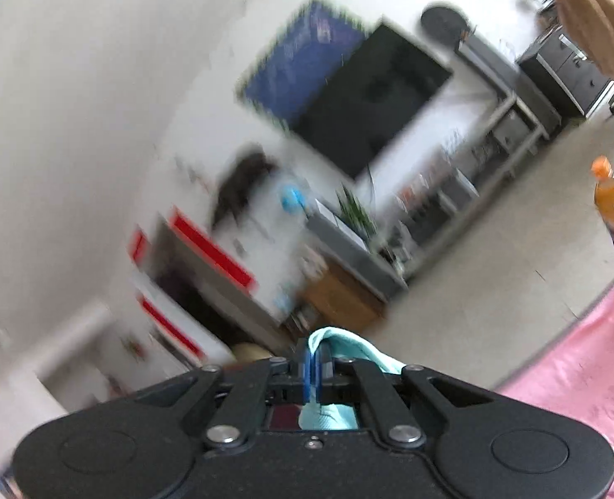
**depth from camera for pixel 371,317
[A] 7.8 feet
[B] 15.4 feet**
A

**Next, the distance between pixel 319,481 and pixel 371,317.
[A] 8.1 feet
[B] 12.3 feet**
A

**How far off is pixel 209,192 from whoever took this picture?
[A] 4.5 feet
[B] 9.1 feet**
B

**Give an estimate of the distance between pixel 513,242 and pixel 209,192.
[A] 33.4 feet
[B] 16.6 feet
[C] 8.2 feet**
C

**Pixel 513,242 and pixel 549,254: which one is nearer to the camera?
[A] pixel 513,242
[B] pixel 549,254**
B

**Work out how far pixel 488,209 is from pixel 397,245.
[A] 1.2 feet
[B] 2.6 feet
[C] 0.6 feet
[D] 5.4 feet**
B

